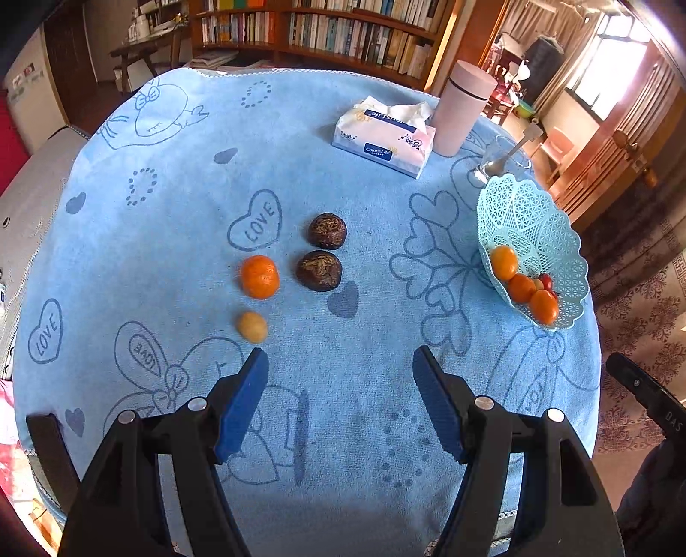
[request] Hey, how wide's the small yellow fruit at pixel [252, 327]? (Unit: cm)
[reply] roughly 2.9 cm
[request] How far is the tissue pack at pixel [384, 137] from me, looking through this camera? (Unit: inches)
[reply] About 11.7 in.
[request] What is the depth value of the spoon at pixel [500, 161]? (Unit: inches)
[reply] About 12.6 in.
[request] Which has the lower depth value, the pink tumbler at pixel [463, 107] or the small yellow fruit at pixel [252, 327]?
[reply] The small yellow fruit is in front.
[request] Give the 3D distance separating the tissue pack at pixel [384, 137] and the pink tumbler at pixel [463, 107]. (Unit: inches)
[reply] I get 5.2 in.
